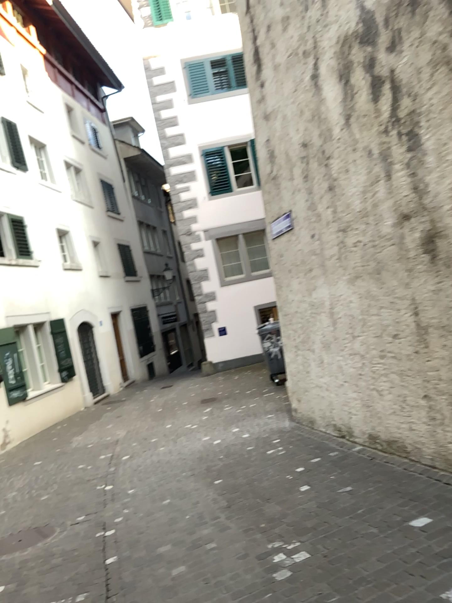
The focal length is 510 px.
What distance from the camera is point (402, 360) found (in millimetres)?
3984

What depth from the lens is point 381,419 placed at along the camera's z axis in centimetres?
447

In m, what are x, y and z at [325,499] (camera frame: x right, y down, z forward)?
(0.76, 1.55, 3.82)

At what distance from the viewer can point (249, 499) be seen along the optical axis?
4297 mm

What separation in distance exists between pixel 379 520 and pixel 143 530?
2.05 metres

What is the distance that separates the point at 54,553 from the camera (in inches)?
167

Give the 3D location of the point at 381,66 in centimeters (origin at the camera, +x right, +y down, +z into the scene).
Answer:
(112, -164, 363)

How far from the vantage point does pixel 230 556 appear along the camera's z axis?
3.31m

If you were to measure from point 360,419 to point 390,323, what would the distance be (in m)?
1.26

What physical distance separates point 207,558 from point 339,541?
3.00 feet

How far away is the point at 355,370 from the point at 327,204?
5.25 feet

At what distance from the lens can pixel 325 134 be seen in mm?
4688

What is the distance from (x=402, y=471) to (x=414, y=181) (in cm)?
222

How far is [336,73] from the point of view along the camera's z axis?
14.2 feet

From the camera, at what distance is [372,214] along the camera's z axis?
13.3 ft

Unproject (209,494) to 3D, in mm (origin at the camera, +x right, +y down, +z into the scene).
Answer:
(-143, 1865, 4723)

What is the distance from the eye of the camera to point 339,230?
468cm
